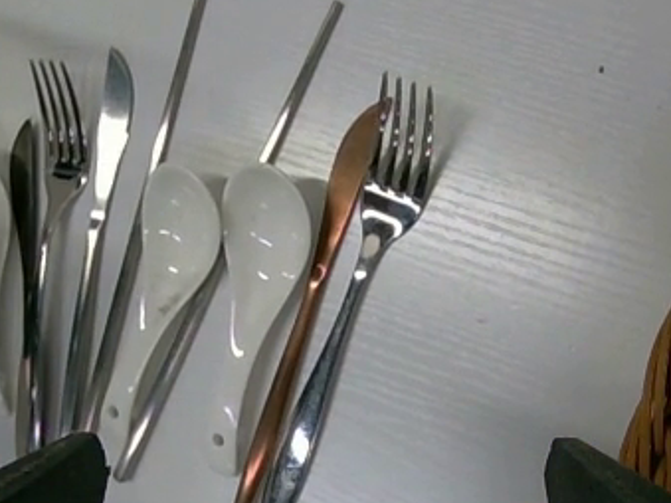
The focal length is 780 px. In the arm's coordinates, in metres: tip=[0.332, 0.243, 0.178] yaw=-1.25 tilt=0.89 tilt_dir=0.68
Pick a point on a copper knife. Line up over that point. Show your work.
Copper knife: pixel (325, 258)
Spot straight below the gripper: (508, 382)
Offset right in the picture ≈ -0.074 m
Offset up in the picture ≈ 0.048 m
Picture right, in the arm's axes = (cos(yaw), sin(yaw)) = (cos(-1.25), sin(-1.25)) = (0.315, -0.949)
Picture up, in the arm's axes = (-sin(yaw), cos(yaw)) = (0.949, 0.315)
Move = offset right × picture right + offset up × picture up = -0.074 × (0.315, -0.949) + 0.048 × (0.949, 0.315) = (0.022, 0.085) m
Target = tip + move = (0.332, 0.243) + (0.022, 0.085) = (0.354, 0.328) m
Length of the move = √(0.022² + 0.085²) = 0.088 m
Lined up before moving (within 0.02 m)? 0.088 ≥ 0.02, so no
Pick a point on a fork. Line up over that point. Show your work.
Fork: pixel (386, 179)
Spot straight below the gripper: (508, 382)
Offset right in the picture ≈ -0.047 m
Offset up in the picture ≈ 0.078 m
Picture right, in the arm's axes = (cos(yaw), sin(yaw)) = (cos(-1.25), sin(-1.25)) = (0.315, -0.949)
Picture up, in the arm's axes = (-sin(yaw), cos(yaw)) = (0.949, 0.315)
Move = offset right × picture right + offset up × picture up = -0.047 × (0.315, -0.949) + 0.078 × (0.949, 0.315) = (0.059, 0.069) m
Target = tip + move = (0.332, 0.243) + (0.059, 0.069) = (0.391, 0.312) m
Length of the move = √(0.059² + 0.069²) = 0.091 m
Lined up before moving (within 0.02 m)? 0.091 ≥ 0.02, so no
